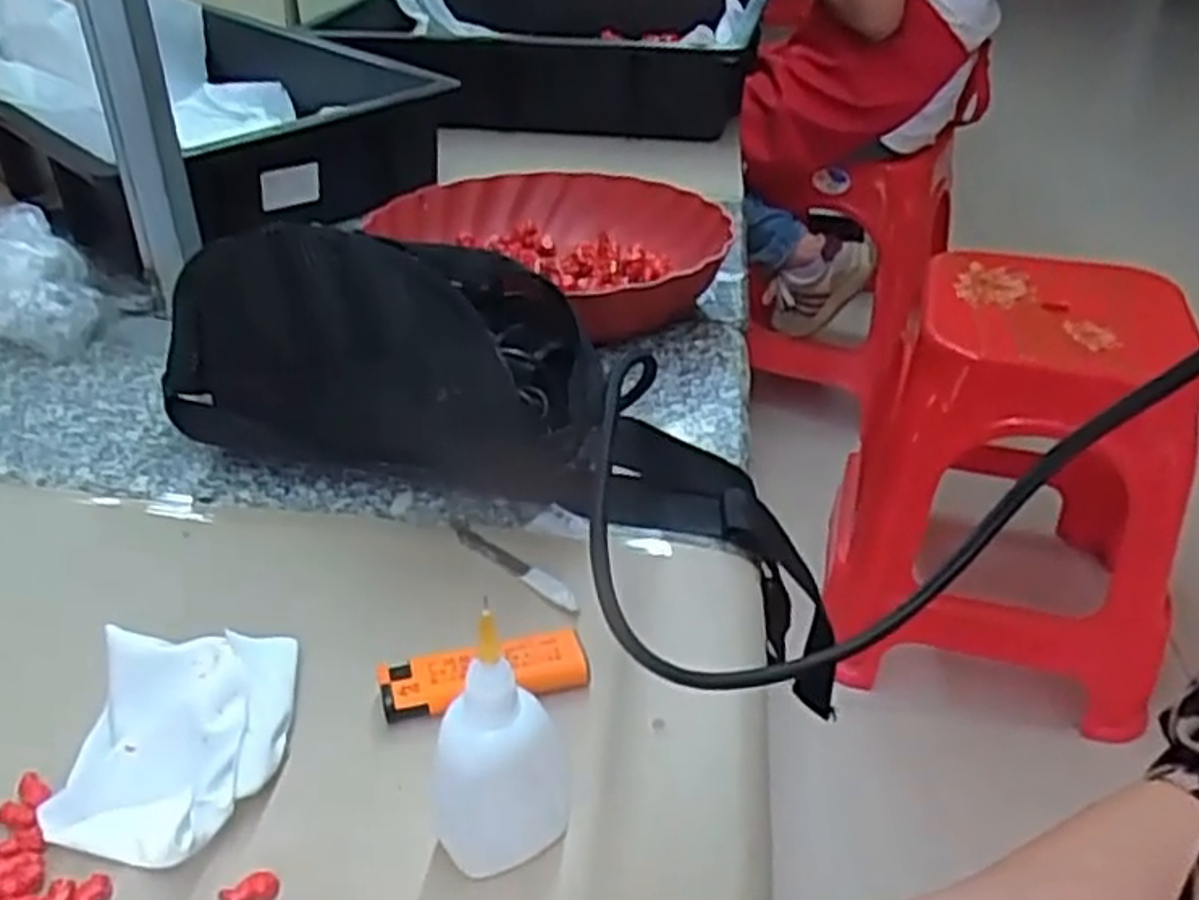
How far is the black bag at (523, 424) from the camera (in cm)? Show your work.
Edge pixels: (170, 333), (817, 583)
True size ≈ 34.9 cm
Apparent size = √((817 − 170)² + (583 − 333)²) = 694 px
Focal length ≈ 1020 px
Depth = focal length × true size / apparent size = 1020 × 34.9 / 694 = 51.3 cm
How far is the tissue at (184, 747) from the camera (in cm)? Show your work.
Edge pixels: (45, 840), (296, 641)
True size ≈ 11.6 cm
Apparent size = √((296 − 45)² + (840 − 641)²) = 320 px
Depth = focal length × true size / apparent size = 1020 × 11.6 / 320 = 37.0 cm
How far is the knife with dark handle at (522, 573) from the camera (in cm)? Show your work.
Edge pixels: (450, 523), (579, 609)
True size ≈ 7.0 cm
Apparent size = √((579 − 450)² + (609 − 523)²) = 155 px
Depth = focal length × true size / apparent size = 1020 × 7.0 / 155 = 46.1 cm
